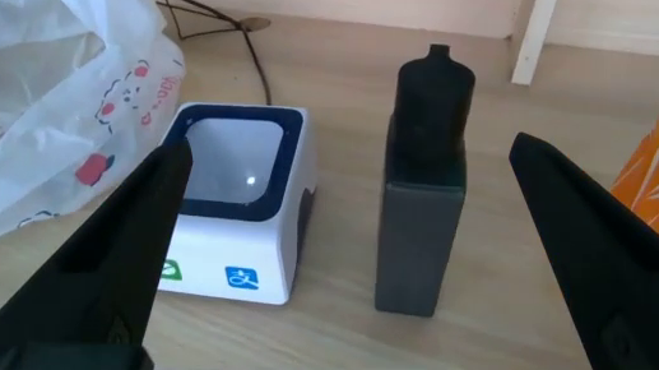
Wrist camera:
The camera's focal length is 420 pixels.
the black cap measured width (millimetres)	29
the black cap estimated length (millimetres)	54
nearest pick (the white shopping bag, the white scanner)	white scanner
